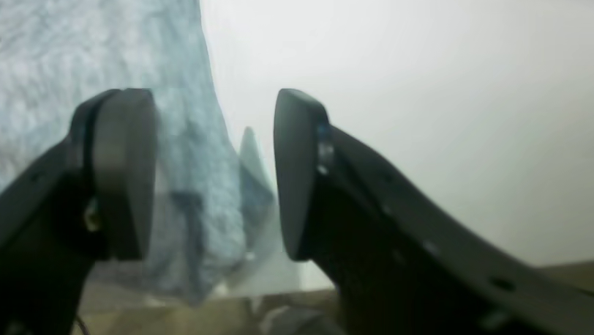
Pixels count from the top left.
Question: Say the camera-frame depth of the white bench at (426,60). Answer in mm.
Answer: About 182mm.

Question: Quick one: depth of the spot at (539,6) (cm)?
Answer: About 19.6cm.

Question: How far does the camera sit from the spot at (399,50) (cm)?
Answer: About 17.8cm.

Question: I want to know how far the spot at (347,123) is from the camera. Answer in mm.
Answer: About 175mm.

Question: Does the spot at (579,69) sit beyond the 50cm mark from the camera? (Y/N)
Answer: N.

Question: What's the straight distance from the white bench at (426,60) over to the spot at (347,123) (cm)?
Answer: About 4.5cm.

